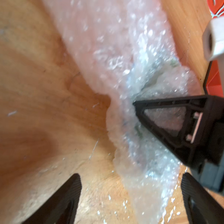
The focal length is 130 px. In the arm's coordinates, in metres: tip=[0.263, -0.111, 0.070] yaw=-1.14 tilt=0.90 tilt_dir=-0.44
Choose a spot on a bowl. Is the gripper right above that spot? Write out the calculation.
Bowl: pixel (158, 73)
Where the gripper would land: (93, 162)
Offset right in the image ≈ 0.051 m
Offset up in the image ≈ 0.090 m
Image right, in the arm's axes = (cos(yaw), sin(yaw)) = (cos(-1.14), sin(-1.14)) = (0.418, -0.909)
Image up, in the arm's axes = (-sin(yaw), cos(yaw)) = (0.909, 0.418)
Move = offset right * image right + offset up * image up = 0.051 * (0.418, -0.909) + 0.090 * (0.909, 0.418) = (0.103, -0.009) m
Target = tip + move = (0.263, -0.111) + (0.103, -0.009) = (0.366, -0.120) m
Length of the move = sqrt(0.103^2 + (-0.009)^2) = 0.103 m
Lined up (within 0.02 m)? 0.103 >= 0.02, so no
